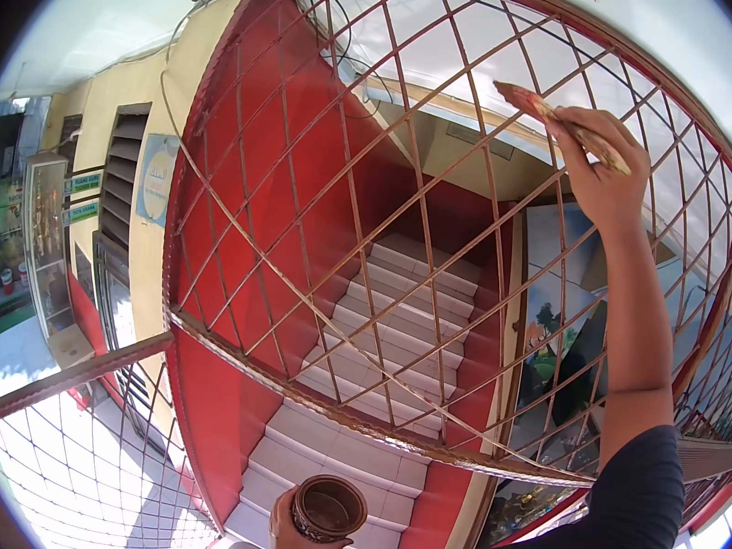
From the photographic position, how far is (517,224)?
97.27 inches

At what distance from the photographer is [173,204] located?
544 millimetres

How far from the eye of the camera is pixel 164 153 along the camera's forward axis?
0.571 m

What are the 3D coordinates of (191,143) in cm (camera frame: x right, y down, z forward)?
(-40.7, -30.3, 50.9)

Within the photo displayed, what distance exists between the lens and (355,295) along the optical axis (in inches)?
121.99

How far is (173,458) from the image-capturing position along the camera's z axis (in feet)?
3.535

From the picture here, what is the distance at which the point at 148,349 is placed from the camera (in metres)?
0.523

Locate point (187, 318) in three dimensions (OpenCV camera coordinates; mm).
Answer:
(-469, 111, 624)

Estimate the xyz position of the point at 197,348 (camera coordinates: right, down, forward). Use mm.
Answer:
(-692, 294, 975)

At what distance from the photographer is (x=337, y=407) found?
554mm

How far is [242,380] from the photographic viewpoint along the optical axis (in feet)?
4.070

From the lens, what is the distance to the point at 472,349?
2764mm
